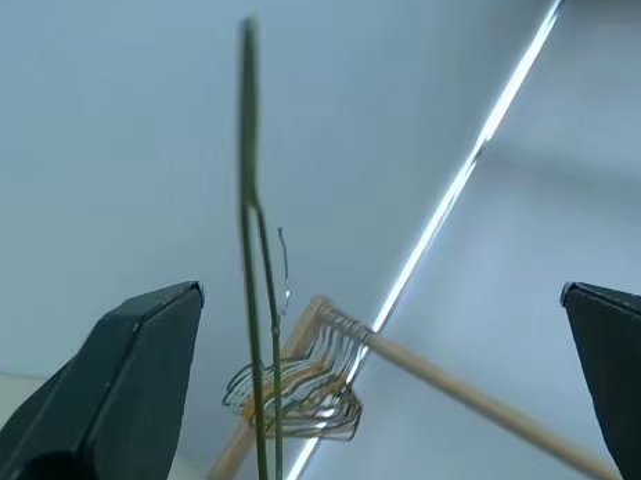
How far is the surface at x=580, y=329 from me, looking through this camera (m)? approx. 0.099m
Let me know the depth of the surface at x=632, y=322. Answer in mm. approx. 82mm
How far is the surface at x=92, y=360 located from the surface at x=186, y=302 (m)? approx. 0.027m
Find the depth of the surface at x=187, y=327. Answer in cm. approx. 9.8cm
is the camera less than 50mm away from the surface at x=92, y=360 no
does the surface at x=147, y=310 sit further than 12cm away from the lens no
